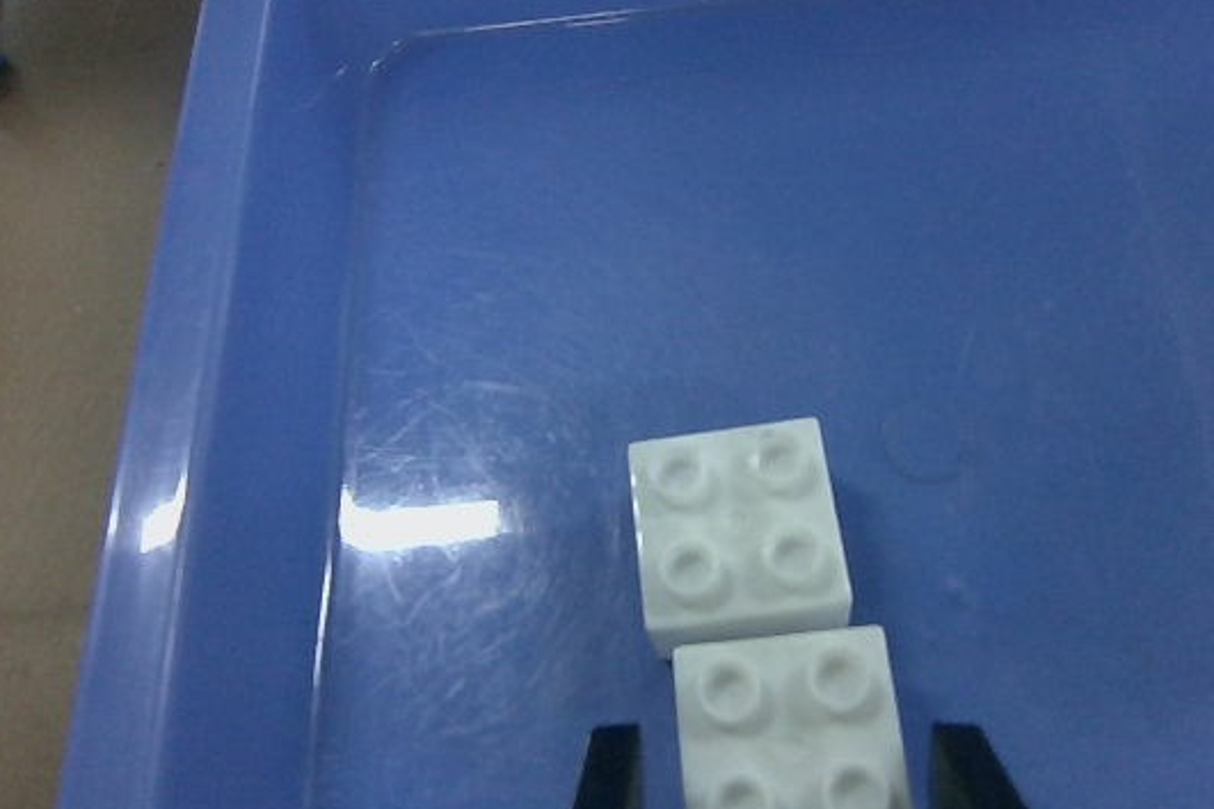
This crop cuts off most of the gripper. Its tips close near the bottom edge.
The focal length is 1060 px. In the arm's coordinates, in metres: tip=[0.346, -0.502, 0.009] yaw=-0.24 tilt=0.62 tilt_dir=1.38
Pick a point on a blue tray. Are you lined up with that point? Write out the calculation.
Blue tray: at (1160, 222)
Spot straight below the gripper: (784, 787)
Gap right in the picture ≈ 0.080 m
Gap up in the picture ≈ 0.105 m
Picture right, in the arm's axes = (cos(yaw), sin(yaw)) = (cos(-0.24), sin(-0.24)) = (0.971, -0.238)
Picture up, in the arm's axes = (-sin(yaw), cos(yaw)) = (0.238, 0.971)
Move = gap right × picture right + gap up × picture up = 0.080 × (0.971, -0.238) + 0.105 × (0.238, 0.971) = (0.103, 0.083) m
New position = tip + move = (0.346, -0.502) + (0.103, 0.083) = (0.449, -0.419) m
Distance to move = √(0.103² + 0.083²) = 0.132 m
Lined up (within 0.02 m)? 0.132 ≥ 0.02, so no
